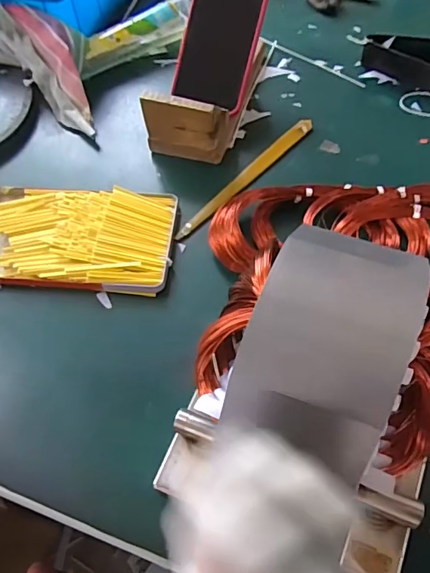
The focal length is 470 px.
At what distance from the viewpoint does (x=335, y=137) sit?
54.1 centimetres

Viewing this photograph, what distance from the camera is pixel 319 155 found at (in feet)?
1.73

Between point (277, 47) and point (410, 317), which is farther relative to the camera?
point (277, 47)

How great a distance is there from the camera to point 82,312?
1.439 feet

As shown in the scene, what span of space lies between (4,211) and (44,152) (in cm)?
10.4

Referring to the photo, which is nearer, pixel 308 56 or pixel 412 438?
pixel 412 438

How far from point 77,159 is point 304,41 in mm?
329

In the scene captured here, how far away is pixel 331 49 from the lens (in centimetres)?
62.5

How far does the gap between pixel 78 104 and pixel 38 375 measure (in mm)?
334

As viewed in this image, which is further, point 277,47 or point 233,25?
point 277,47

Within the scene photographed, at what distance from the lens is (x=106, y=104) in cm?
60.2

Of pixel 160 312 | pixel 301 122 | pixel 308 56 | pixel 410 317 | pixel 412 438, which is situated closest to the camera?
pixel 410 317

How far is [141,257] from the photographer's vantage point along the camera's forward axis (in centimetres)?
45.3

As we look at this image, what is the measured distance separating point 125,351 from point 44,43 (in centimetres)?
39.6

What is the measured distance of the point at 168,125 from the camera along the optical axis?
513 mm

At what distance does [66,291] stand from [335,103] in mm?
376

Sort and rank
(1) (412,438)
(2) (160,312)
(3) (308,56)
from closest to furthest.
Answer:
1. (1) (412,438)
2. (2) (160,312)
3. (3) (308,56)

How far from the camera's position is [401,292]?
0.22 meters

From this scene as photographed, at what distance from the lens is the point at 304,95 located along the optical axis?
58.7 centimetres

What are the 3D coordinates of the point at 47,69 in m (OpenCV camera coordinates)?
(-0.197, -0.251, 0.592)

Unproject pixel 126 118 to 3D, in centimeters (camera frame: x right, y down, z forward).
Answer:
(-10.4, -19.6, 58.6)

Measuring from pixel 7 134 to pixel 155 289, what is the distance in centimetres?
28.6

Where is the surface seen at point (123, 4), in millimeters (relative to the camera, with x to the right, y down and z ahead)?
(-125, -383, 699)
